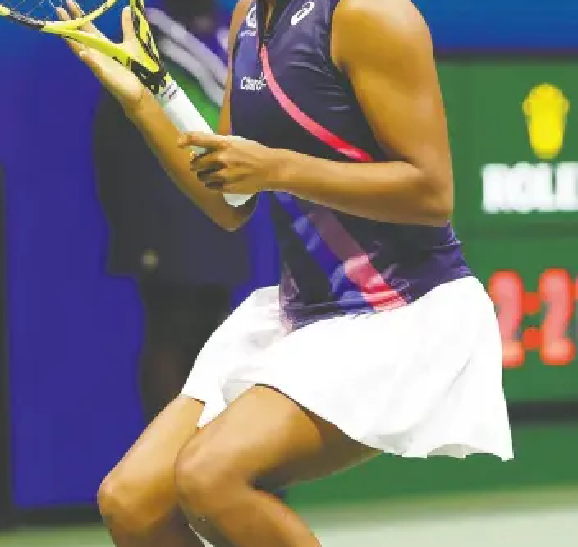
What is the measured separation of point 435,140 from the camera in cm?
619

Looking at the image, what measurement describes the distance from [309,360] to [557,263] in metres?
6.09

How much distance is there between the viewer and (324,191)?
6.03 meters

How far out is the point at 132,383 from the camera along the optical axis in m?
11.8

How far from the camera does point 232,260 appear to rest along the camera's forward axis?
1125 cm

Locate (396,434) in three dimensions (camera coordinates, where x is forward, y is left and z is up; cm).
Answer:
(621, -16, -24)

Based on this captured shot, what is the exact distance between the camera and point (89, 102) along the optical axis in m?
11.6

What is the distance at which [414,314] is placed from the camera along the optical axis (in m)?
6.37

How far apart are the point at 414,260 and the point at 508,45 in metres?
6.00

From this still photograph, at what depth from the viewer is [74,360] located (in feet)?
38.3

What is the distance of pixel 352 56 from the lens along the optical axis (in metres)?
6.18

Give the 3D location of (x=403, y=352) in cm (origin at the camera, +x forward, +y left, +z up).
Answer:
(629, -17, -12)

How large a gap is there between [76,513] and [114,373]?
0.41m

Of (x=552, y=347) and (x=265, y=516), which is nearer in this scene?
(x=265, y=516)

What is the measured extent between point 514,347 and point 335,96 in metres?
5.87

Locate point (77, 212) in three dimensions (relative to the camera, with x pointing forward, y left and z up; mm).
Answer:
(11597, 584, 168)

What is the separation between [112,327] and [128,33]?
5.30 meters

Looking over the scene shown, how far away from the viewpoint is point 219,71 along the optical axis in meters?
11.1

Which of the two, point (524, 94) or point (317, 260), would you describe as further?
point (524, 94)

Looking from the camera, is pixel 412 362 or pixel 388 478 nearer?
pixel 412 362

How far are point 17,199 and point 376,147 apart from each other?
17.1 ft
